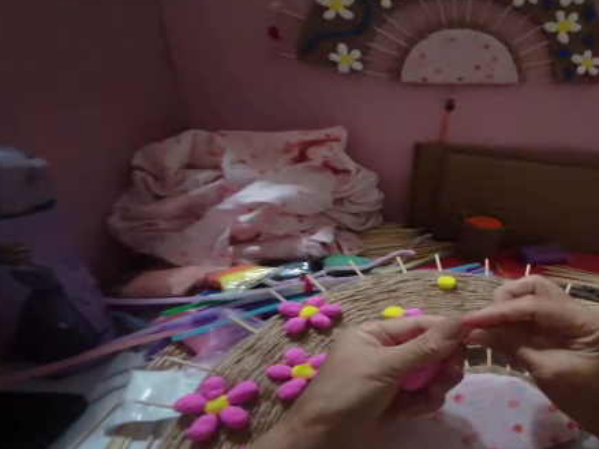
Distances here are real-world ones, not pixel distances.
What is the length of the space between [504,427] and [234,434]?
0.581 ft

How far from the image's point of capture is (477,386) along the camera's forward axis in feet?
0.940

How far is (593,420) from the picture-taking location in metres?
0.190

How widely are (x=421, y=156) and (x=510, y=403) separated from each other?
436mm

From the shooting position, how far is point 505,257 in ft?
1.776

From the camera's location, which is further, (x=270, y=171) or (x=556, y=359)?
(x=270, y=171)

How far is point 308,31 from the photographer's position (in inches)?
21.00

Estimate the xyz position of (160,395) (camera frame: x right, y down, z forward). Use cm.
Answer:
(-9.5, 17.0, 37.0)

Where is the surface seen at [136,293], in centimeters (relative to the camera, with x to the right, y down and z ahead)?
(-14.2, 8.8, 48.6)

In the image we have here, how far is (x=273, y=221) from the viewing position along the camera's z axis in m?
0.553

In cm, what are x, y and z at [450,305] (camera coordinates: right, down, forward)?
(12.5, 9.1, 34.4)

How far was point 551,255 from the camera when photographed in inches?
20.20

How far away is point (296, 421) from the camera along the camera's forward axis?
0.214 m

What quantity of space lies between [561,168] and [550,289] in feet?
1.310

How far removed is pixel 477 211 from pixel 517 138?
0.485 ft

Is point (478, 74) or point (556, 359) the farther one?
point (478, 74)

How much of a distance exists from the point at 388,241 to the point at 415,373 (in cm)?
38.6

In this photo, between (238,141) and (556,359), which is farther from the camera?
(238,141)

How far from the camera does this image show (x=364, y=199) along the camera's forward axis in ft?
1.922

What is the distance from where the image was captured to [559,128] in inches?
20.06

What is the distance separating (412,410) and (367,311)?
12.4 cm
